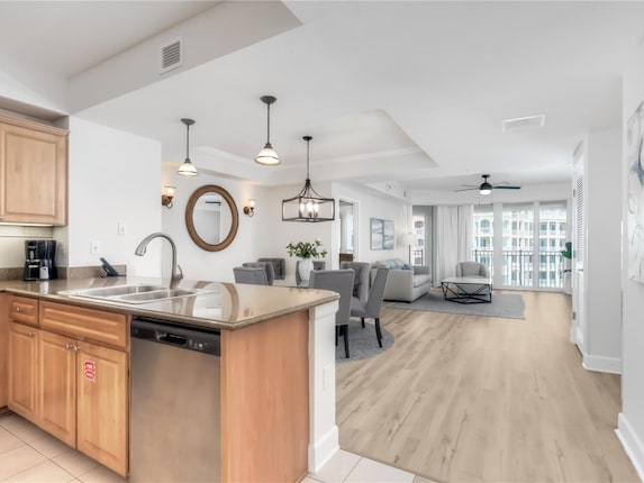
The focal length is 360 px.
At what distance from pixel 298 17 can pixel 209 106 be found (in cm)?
140

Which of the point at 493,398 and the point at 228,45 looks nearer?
the point at 228,45

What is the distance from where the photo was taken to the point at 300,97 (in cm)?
268

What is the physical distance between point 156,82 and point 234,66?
615 millimetres

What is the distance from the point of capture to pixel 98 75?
2.76m

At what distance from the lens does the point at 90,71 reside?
111 inches

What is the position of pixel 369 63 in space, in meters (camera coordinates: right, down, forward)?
(0.29, -1.09, 2.19)

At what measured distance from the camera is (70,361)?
1938 mm

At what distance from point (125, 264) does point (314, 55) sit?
2583mm

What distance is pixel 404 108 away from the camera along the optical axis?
297 centimetres

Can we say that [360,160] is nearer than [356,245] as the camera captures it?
Yes

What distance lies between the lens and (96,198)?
3154 mm

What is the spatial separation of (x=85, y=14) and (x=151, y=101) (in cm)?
66

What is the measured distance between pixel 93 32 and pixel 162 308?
2.00 metres

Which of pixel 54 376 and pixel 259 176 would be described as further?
pixel 259 176

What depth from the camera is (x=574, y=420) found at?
2.39 m

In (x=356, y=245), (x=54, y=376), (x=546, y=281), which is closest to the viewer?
(x=54, y=376)

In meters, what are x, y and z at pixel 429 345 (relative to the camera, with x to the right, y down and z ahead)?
(1.25, 1.20, 4.13)

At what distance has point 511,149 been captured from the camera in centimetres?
432

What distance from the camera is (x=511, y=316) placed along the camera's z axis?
5717 mm

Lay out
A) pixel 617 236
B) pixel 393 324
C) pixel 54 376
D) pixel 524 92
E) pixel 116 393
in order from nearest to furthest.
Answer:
1. pixel 116 393
2. pixel 54 376
3. pixel 524 92
4. pixel 617 236
5. pixel 393 324

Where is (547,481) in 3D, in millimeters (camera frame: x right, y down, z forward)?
(1129, 1199, 1785)

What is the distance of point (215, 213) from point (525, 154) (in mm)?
4403
